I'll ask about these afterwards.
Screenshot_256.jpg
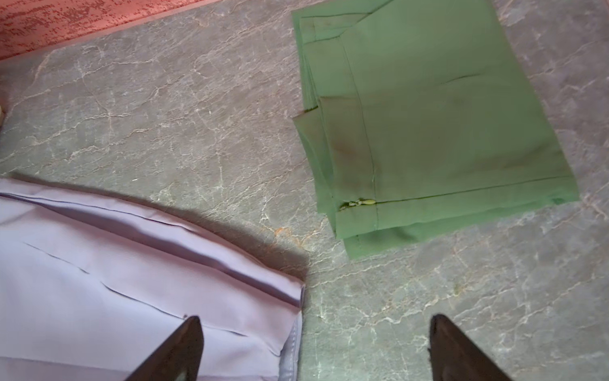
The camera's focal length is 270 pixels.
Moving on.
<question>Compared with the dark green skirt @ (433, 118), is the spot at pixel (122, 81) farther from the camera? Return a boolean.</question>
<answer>True</answer>
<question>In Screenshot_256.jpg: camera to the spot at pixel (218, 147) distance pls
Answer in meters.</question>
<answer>0.310 m.</answer>
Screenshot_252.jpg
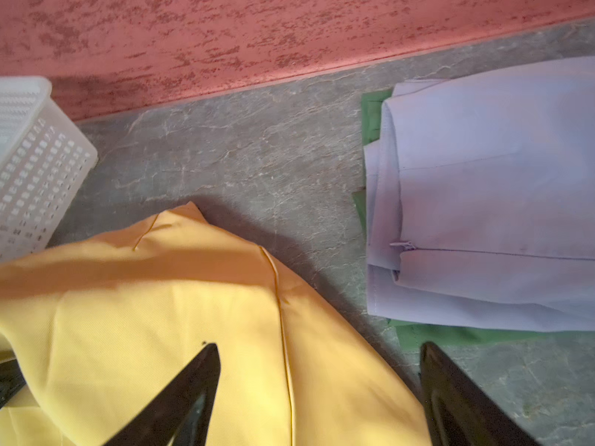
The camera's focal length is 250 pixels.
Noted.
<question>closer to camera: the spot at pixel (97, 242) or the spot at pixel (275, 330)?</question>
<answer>The spot at pixel (275, 330).</answer>
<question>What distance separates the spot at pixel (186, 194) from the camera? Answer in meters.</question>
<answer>0.350 m.</answer>
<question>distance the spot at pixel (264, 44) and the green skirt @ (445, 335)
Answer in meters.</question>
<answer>0.396 m.</answer>
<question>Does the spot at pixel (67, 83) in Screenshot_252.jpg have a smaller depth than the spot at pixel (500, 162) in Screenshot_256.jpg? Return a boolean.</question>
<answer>False</answer>
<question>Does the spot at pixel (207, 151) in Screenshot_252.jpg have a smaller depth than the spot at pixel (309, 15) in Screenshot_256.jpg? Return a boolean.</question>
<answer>False</answer>
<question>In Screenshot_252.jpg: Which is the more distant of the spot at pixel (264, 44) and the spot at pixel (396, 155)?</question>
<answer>The spot at pixel (264, 44).</answer>
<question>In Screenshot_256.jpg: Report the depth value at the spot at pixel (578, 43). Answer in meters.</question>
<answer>0.254 m.</answer>
